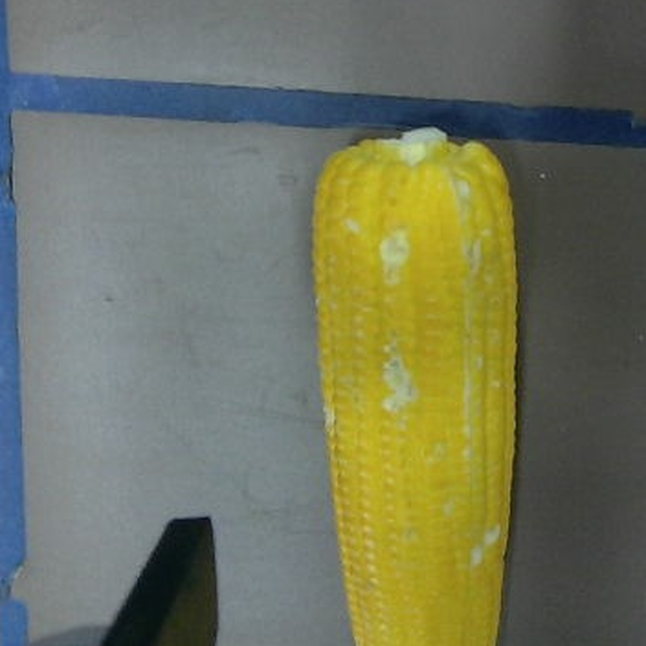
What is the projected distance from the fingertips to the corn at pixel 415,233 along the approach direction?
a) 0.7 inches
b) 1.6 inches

b) 1.6 inches

